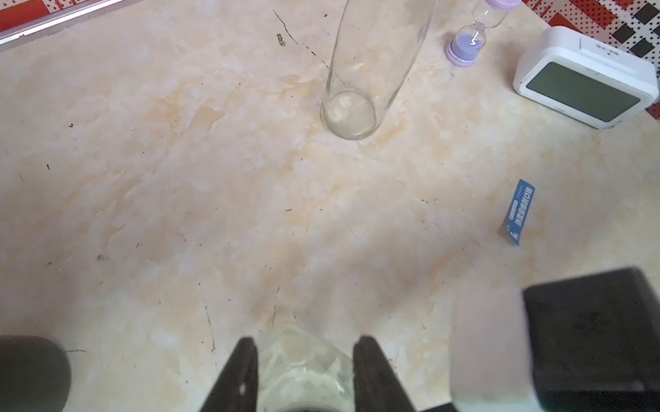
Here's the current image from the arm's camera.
What's the length of the vector from point (407, 128) to point (531, 338)? Give it in m. A rough figure will do.
Answer:
0.35 m
What's the length of the vector from point (227, 14) to point (258, 264)? Give it in m. A rough figure will do.
Answer:
0.32 m
What's the length of the vector from point (499, 153) to point (479, 280)? Give it in m. A rough figure will do.
Answer:
0.15 m
Would you say point (227, 14) is behind point (463, 2), depth-wise, from the camera's view?
Answer:
no
Tell me the distance between the camera and point (258, 264). Give it in m. A rough figure will do.
Answer:
0.33 m
Quick one: depth of point (407, 128)? Give it in m. A rough figure will do.
Answer:
0.42 m
Out of point (479, 280) and point (531, 338), which one is the farther away?
Answer:
point (479, 280)
Depth of point (499, 153) from the viewer? Give it in m. A rough figure will do.
Answer:
0.43 m
